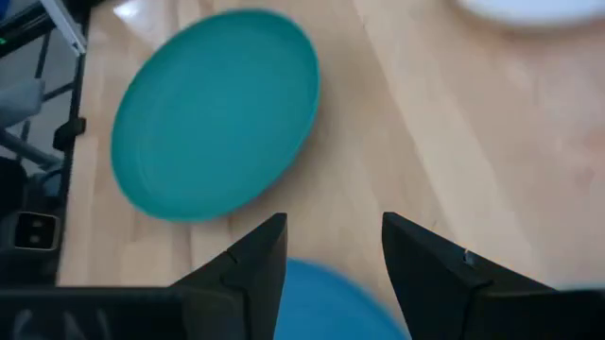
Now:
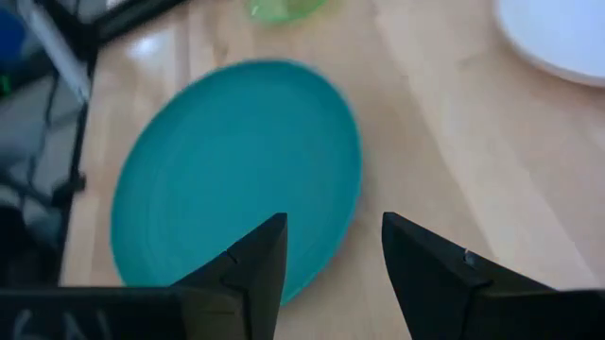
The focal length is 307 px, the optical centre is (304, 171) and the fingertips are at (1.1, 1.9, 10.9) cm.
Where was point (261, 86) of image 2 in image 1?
[241, 31]
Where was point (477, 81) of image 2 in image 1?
[425, 27]
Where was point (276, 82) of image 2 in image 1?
[254, 28]
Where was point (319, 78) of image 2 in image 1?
[292, 26]
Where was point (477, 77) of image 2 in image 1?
[425, 24]
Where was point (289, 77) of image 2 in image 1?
[266, 26]
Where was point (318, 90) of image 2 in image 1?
[291, 38]
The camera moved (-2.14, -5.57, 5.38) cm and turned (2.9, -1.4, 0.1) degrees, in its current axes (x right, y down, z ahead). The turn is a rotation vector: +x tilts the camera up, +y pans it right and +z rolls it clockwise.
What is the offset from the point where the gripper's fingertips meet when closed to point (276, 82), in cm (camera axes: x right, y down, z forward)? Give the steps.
Same point in image 1: (254, 28)
Lens distortion: small
Corrected for the turn = (254, 28) rotated by (-2.9, 1.4, -0.1) degrees = (262, 47)
Disparity in y = 47 - 82 = -35 px
Pixels from centre = 47 - 171 = -124 px
Depth = (focal length * move down - pixels from centre * move ahead) / disparity = (307 * (-5.57) - (-124) * 5.38) / (-35) = (-1709.99 - (-667.12)) / (-35) = -1042.87 / (-35) = 29.8 cm
Right of the camera = (x - centre x) * depth / focal length = (276 - 304) * 29.8 / 307 = -2.7 cm
Down from the camera = (y - centre y) * depth / focal length = (82 - 171) * 29.8 / 307 = -8.6 cm
From the fingertips = (right, down, depth) - fingertips = (-2.7, -8.6, 29.8) - (1.1, 1.9, 10.9) = (-3.8, -10.5, 18.9) cm
Between the fingers? no
